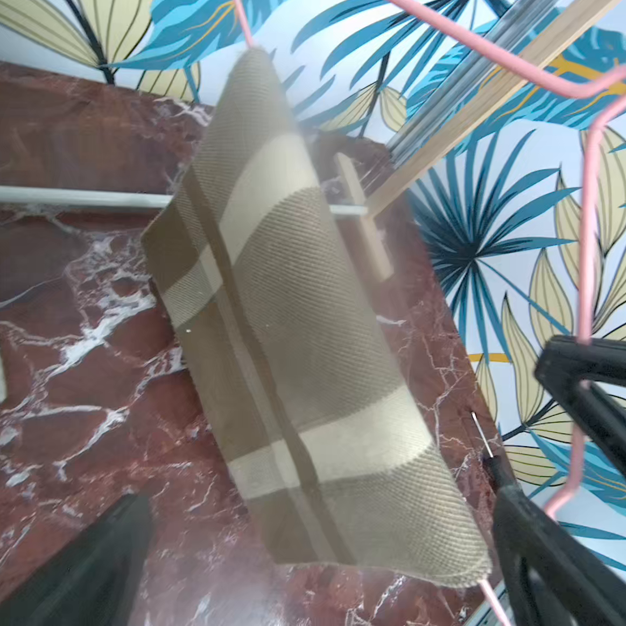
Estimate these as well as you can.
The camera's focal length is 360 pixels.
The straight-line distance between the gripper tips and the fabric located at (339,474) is 12.6 cm.
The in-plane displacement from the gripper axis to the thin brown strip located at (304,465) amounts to 0.9 cm left and 11.0 cm down.
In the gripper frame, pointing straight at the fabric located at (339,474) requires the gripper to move down.
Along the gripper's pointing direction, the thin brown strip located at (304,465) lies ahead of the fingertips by 10.5 cm.
